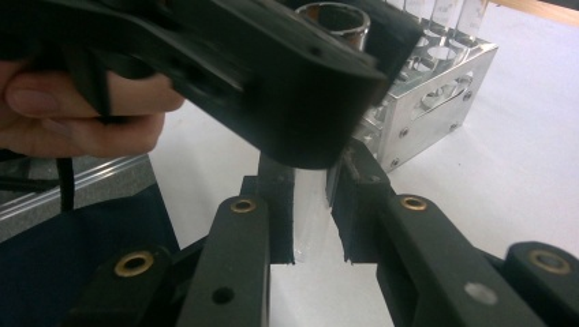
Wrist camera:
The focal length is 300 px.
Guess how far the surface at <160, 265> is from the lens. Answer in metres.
0.07 metres
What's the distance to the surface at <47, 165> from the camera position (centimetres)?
134 centimetres
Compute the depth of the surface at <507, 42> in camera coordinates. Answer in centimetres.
34 centimetres
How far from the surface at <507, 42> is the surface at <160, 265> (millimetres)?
430 millimetres
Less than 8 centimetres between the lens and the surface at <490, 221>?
No
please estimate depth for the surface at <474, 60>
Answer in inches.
8 inches
